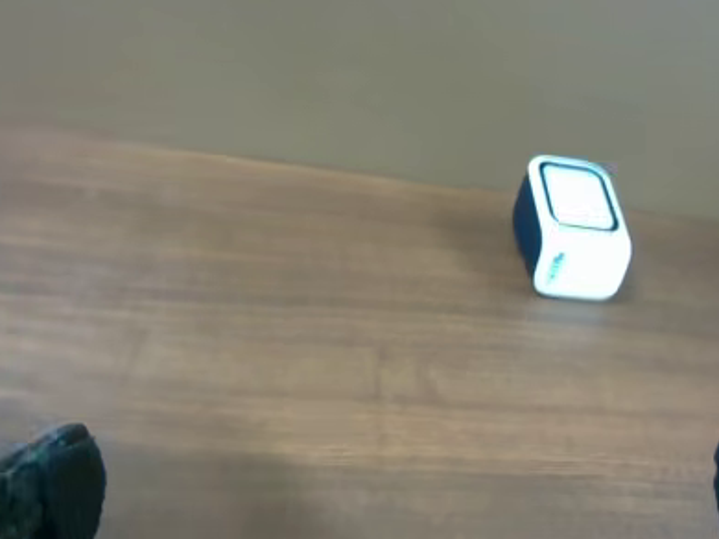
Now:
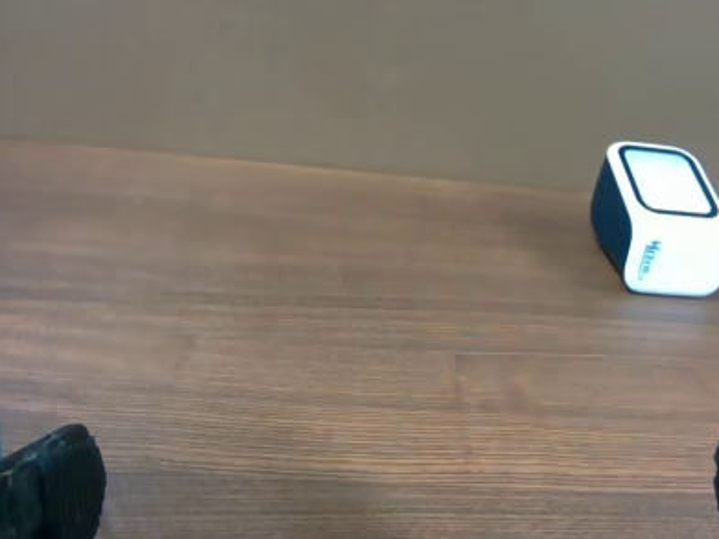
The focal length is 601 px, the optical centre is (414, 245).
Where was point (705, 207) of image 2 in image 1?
[608, 222]
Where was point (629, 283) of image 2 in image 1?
[538, 287]
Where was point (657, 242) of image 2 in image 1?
[563, 254]
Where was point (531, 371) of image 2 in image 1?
[443, 368]
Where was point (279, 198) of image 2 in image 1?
[226, 192]
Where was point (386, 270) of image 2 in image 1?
[322, 269]
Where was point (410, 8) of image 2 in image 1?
[356, 19]
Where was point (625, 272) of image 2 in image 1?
[535, 277]
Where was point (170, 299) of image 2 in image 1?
[123, 294]
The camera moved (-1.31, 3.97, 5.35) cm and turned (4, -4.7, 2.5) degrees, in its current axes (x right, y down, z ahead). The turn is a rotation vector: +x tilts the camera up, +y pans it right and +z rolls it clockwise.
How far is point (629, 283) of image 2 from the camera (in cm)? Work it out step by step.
Same point in image 1: (538, 287)
Lens distortion: small
Corrected for the turn = (538, 287) rotated by (-4, 4.7, -2.5) degrees = (594, 324)
Shift in y = 324 - 283 = 41 px
Pixels from centre = 324 - 245 = 79 px
Depth = (focal length × move down - pixels from centre × move ahead) / shift = (601 × 3.97 - 79 × 5.35) / 41 = (2385.97 - 422.65) / 41 = 1963.32 / 41 = 47.9 cm
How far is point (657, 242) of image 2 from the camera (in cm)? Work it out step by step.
Same point in image 1: (563, 254)
Lens distortion: small
Corrected for the turn = (563, 254) rotated by (-4, 4.7, -2.5) degrees = (618, 289)
Shift in y = 289 - 242 = 47 px
Pixels from centre = 289 - 245 = 44 px
Depth = (focal length × move down - pixels from centre × move ahead) / shift = (601 × 3.97 - 44 × 5.35) / 47 = (2385.97 - 235.4) / 47 = 2150.57 / 47 = 45.8 cm
